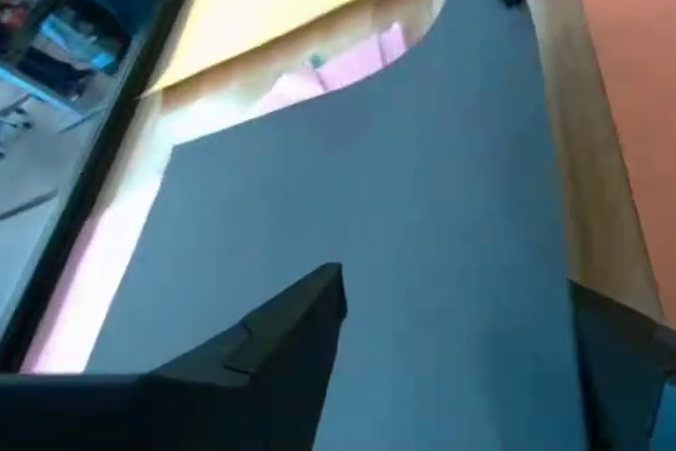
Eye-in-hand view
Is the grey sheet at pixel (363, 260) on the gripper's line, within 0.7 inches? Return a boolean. False
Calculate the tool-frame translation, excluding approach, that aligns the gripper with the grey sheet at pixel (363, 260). Left: 0.9 inches and down: 1.2 inches
